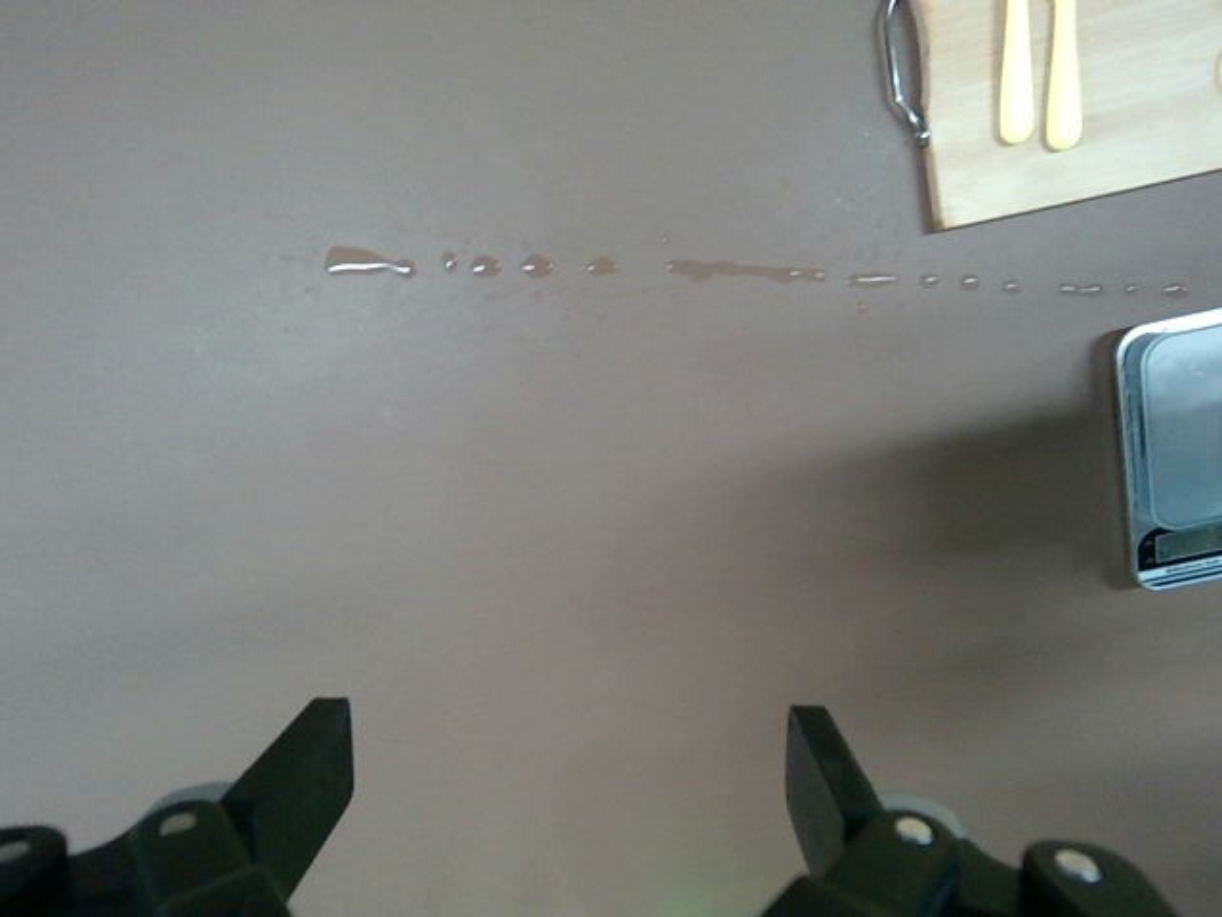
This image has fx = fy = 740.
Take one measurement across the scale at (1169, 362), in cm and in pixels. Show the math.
True size ≈ 20.3 cm
Opposite edges: (1169, 319), (1169, 587)
Apparent size = 587 − 319 = 268 px
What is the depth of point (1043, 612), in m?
0.585
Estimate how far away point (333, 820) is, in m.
0.144
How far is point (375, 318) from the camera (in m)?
0.533
